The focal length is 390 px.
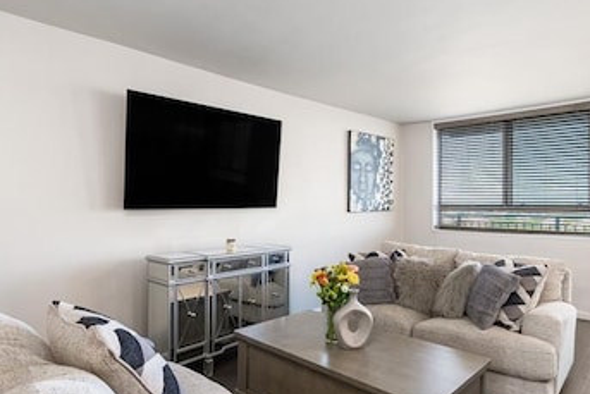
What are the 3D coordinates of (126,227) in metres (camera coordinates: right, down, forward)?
(-1.26, 0.24, 2.98)

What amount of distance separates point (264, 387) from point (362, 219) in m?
3.04

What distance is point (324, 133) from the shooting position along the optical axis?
14.8 feet

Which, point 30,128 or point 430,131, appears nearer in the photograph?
point 30,128

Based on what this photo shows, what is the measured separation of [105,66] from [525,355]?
3.37 m

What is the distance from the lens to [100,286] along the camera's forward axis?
9.26ft

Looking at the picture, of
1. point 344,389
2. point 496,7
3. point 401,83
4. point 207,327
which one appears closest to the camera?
point 344,389

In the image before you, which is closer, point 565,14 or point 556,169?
point 565,14

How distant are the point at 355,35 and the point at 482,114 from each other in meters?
2.94

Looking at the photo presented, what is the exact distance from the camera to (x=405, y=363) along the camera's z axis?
1965 millimetres

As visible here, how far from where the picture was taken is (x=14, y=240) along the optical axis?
8.03 feet

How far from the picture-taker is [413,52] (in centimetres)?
293

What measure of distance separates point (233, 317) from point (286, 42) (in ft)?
7.06

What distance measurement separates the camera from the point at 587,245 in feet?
13.7

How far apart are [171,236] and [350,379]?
78.3 inches

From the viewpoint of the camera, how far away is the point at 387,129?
5480 mm

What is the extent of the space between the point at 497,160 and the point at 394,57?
2.63 m

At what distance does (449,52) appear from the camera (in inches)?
115

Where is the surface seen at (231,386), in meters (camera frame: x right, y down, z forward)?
(-0.44, 1.32, 2.71)

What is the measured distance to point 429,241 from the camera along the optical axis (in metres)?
5.37

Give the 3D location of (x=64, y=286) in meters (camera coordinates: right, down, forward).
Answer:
(-1.54, 0.60, 2.65)

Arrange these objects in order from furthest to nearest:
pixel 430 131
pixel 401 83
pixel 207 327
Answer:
pixel 430 131, pixel 401 83, pixel 207 327

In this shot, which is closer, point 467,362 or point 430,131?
point 467,362
